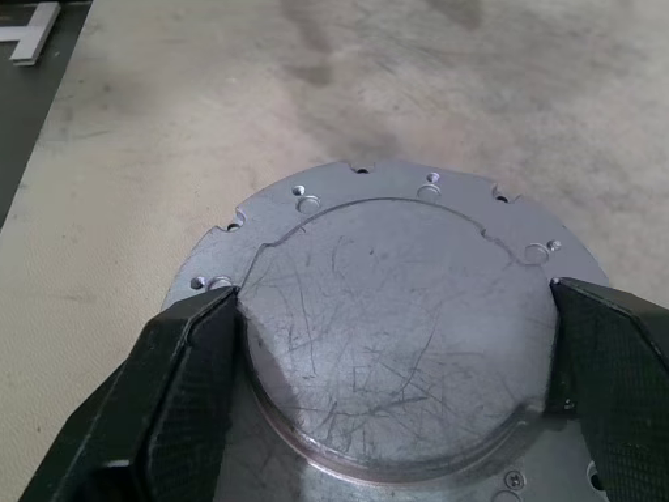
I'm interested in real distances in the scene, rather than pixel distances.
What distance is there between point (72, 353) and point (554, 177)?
150 millimetres

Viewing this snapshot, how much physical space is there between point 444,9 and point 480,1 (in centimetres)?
1.7

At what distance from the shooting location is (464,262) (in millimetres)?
104

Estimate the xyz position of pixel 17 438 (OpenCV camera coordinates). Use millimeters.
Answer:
(-74, 44, 120)

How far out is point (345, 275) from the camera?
0.339 feet

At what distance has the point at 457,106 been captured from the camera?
184mm

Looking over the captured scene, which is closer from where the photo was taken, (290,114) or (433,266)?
(433,266)

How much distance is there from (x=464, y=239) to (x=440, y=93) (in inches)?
3.87

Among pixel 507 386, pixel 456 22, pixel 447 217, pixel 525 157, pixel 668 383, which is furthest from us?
pixel 456 22

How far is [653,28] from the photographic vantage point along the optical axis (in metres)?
0.203

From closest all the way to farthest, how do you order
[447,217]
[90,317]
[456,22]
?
[447,217] < [90,317] < [456,22]

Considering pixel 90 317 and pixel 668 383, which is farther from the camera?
pixel 90 317

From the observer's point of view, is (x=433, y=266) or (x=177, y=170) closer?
(x=433, y=266)

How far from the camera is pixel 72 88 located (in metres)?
0.195

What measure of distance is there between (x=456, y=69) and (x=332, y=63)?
0.047 meters

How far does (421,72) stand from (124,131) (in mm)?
109

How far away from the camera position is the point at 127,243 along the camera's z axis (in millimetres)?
152

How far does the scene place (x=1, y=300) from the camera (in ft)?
0.465

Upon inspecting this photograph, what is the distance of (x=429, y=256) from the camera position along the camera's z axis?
105mm

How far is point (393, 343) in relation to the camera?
0.312 feet

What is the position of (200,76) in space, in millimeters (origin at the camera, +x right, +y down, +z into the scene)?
(-50, -65, 196)

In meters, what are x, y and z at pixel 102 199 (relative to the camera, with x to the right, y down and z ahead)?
(-0.072, -0.016, 0.163)
